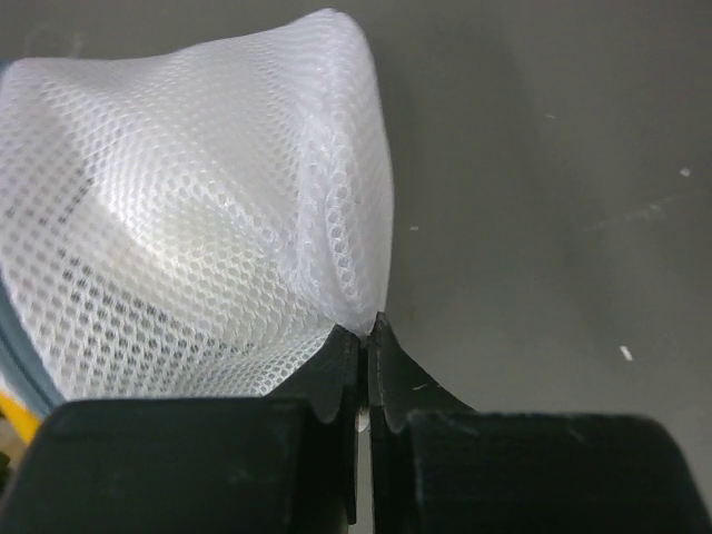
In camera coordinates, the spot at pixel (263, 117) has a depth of 148 millimeters.
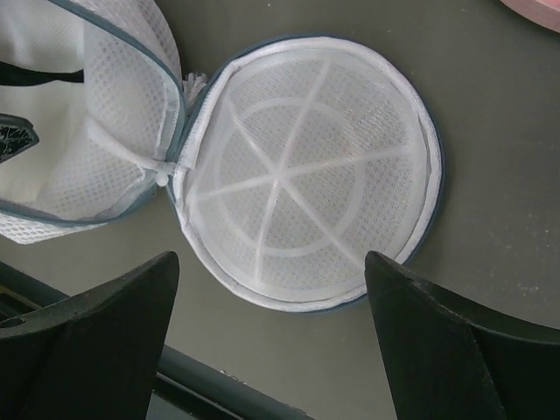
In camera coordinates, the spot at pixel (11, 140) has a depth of 151 millimeters.
